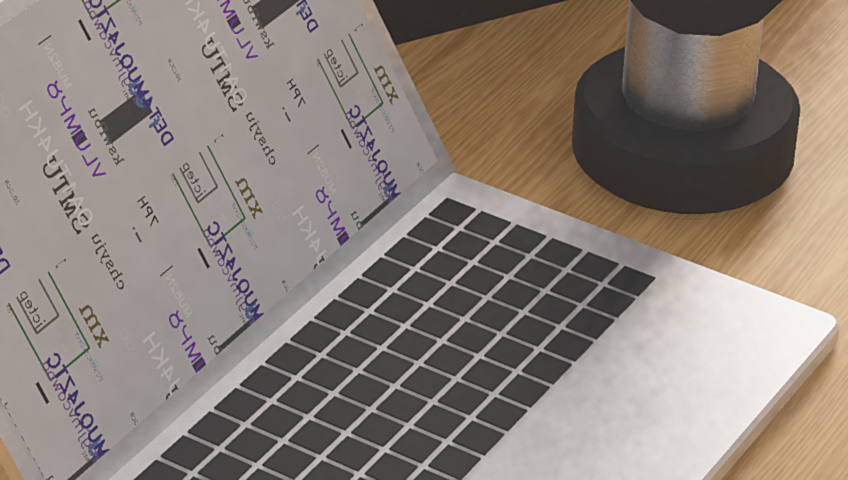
Prompt: In this image, is the spot at 364,137 over 0.7 metres away from the camera? Format: JSON
Response: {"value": true}

Prompt: Checking: how far is the laptop at 329,275 from my camera right now (metres)? Format: JSON
Response: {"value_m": 1.32}

Prompt: Give the depth of the spot at 489,224 relative to the camera. Give it in metres. Format: JSON
Response: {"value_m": 1.35}

Prompt: Tell me how far into the scene the spot at 701,301 sits, measured from the camera. Give it in metres. Format: JSON
Response: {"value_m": 1.31}

Prompt: The spot at 180,477 — depth (metres)? Format: JSON
Response: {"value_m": 1.20}

